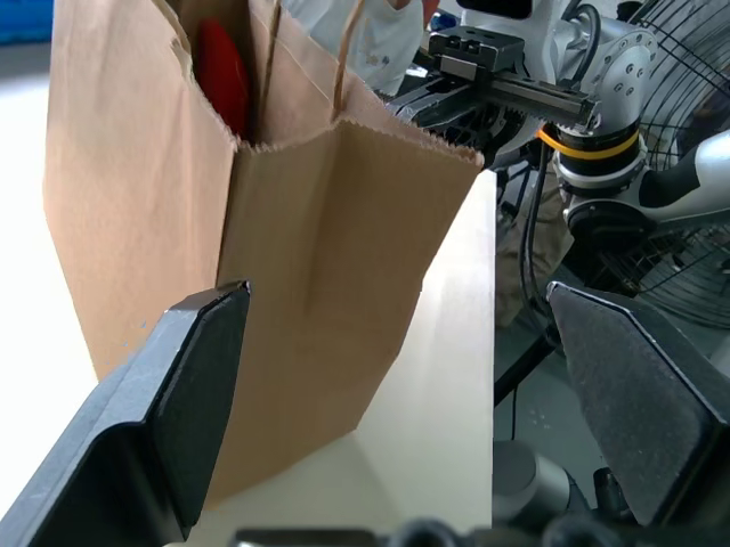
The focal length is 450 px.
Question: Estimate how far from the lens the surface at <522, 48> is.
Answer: About 0.220 m.

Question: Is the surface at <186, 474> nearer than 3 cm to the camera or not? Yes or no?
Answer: No

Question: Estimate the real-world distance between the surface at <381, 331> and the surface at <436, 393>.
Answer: The distance is about 0.117 m.

